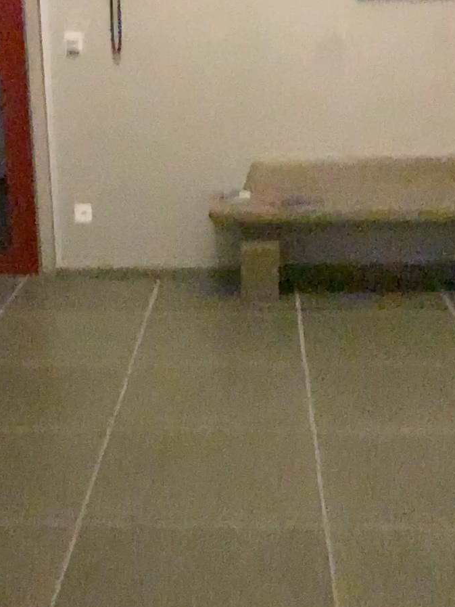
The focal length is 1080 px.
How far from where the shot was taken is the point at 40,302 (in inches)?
193

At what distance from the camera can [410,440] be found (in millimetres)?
3459

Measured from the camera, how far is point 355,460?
3.32m

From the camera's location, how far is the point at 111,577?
2.67 metres

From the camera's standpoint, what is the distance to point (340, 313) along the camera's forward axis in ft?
15.5

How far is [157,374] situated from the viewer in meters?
4.04

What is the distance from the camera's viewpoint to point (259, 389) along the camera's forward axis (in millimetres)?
3887

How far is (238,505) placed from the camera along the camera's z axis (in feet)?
9.97
